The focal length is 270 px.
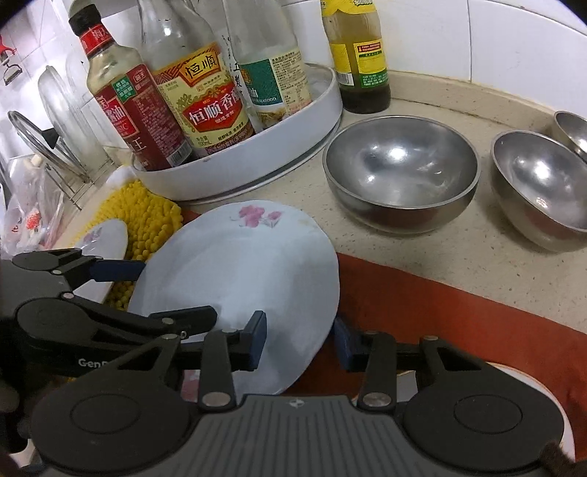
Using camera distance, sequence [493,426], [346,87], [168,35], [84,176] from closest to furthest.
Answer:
[493,426]
[168,35]
[346,87]
[84,176]

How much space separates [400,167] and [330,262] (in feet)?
0.341

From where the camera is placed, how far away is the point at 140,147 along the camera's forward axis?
0.780 ft

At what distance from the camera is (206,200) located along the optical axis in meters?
0.275

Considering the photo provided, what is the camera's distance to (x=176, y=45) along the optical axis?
0.150 meters

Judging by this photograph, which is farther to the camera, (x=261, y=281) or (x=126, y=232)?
(x=126, y=232)

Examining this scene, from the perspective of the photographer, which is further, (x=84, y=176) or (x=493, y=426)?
(x=84, y=176)

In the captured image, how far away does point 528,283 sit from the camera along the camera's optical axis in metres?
0.143

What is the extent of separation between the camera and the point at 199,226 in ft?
0.774

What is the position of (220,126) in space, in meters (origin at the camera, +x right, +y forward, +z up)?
(-0.067, 0.216, 0.113)

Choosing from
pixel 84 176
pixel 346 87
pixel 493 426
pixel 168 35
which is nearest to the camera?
pixel 493 426

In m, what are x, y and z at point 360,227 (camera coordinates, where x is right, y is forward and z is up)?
(0.050, 0.212, 0.022)

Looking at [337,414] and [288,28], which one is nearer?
[337,414]

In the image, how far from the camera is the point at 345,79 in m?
0.285

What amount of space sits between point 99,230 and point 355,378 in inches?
13.22

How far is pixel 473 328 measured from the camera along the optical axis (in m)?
0.136

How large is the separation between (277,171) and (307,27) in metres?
0.269

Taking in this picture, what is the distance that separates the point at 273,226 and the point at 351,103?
21.8cm

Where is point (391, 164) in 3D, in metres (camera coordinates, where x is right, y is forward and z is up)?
(0.078, 0.207, 0.074)

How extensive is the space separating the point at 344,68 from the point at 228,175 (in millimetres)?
196

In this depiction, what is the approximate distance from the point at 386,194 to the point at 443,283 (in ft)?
0.269

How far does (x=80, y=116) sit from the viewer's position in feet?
1.114

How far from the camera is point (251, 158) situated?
0.786 feet
